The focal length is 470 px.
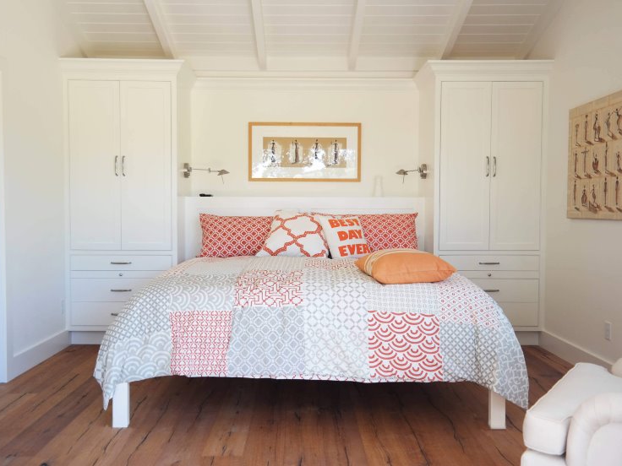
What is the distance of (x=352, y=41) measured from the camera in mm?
3691

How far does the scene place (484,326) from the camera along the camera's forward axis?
6.72ft

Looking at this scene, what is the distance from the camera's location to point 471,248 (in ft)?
11.7

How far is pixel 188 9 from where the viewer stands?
344 centimetres

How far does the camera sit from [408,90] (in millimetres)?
4059

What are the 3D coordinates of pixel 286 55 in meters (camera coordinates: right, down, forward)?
(-0.21, -1.50, 3.98)

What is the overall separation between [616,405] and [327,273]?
1437mm

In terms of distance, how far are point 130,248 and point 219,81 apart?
1.59m

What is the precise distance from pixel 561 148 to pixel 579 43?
2.27ft

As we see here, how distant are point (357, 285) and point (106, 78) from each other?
2632 millimetres

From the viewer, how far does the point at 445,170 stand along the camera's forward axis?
3.58 m

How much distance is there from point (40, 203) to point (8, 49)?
38.1 inches

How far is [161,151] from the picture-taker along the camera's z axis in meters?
3.57

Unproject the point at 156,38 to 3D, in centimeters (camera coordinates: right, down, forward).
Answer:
(-124, -156, 376)

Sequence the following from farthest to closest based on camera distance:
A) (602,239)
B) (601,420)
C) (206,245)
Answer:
(206,245) > (602,239) > (601,420)

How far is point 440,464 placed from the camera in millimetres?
1824

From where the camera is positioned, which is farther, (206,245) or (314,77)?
(314,77)

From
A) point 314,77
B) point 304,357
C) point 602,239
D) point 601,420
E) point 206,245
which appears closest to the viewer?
point 601,420

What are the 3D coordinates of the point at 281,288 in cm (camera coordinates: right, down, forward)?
(-13, 25, 215)

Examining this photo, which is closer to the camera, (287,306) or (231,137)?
(287,306)

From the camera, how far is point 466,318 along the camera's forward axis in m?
2.07

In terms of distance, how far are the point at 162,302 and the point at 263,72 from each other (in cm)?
255

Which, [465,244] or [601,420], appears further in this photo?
[465,244]
